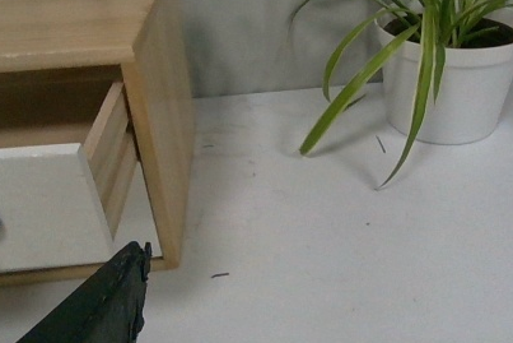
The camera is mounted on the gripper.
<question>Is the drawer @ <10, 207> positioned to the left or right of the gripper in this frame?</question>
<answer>left</answer>
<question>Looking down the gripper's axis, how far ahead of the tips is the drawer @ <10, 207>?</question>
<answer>14.3 centimeters</answer>
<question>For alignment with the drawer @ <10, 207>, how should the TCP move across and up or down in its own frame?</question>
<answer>left 16.3 centimeters, down 10.6 centimeters</answer>
